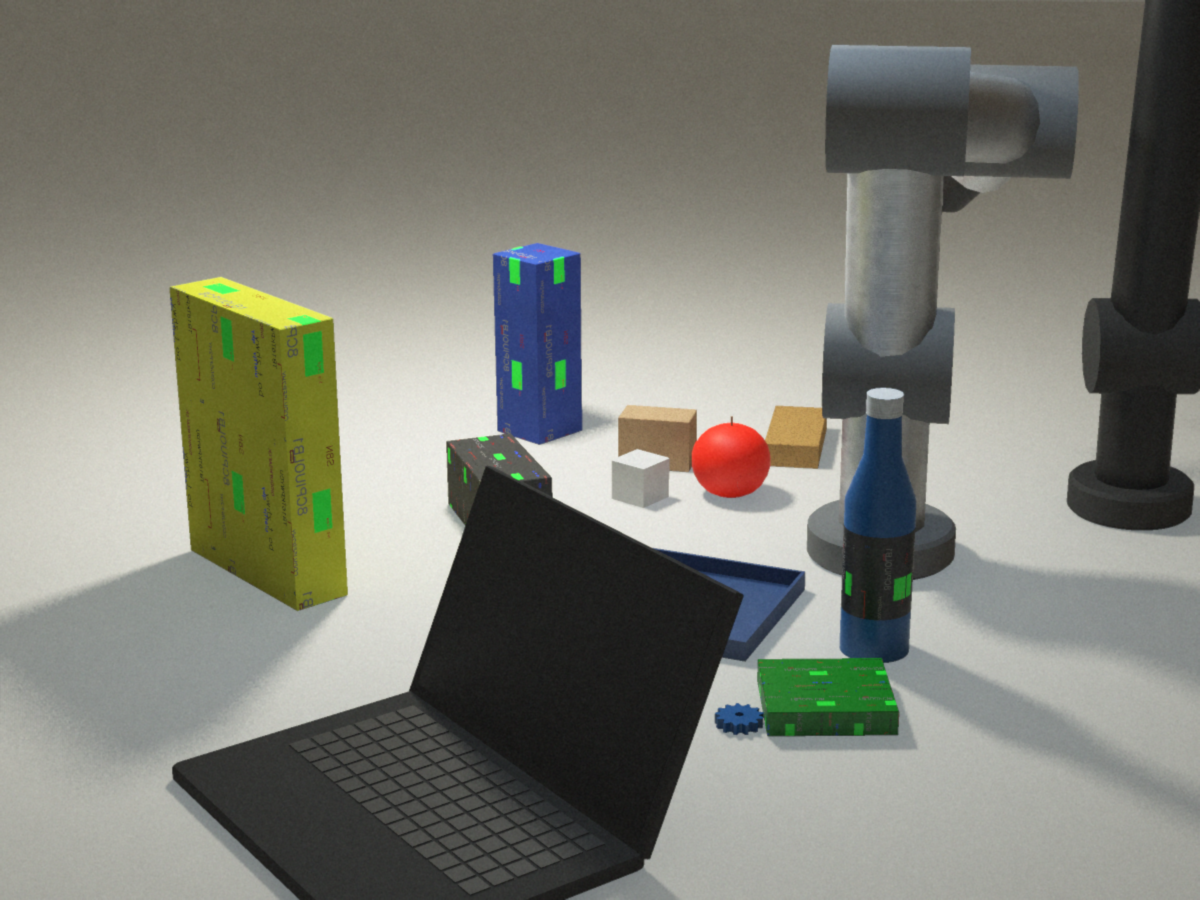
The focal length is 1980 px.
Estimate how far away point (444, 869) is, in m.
1.353
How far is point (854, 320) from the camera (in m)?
1.792
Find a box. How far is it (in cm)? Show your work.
Location: (659, 433)
Opposite edges: (618, 435), (695, 441)
Apparent span = sqrt((695 - 618)^2 + (441 - 435)^2) = 77 px
Actual span: about 8.3 cm
Depth = focal length * actual span / apparent span = 1980 * 8.3 / 77 = 213.4 cm
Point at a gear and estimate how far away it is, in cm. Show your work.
Location: (739, 719)
Opposite edges: (715, 719), (763, 719)
Apparent span = 763 - 715 = 48 px
Actual span: about 3.8 cm
Depth = focal length * actual span / apparent span = 1980 * 3.8 / 48 = 156.8 cm
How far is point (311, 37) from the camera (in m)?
5.381
